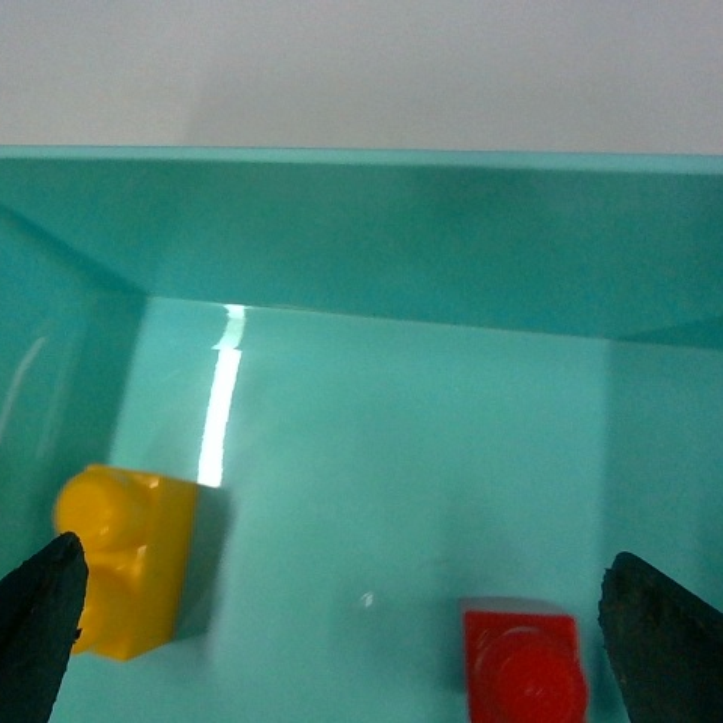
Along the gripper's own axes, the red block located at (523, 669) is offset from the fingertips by 55 mm right, 72 mm down and 20 mm forward.
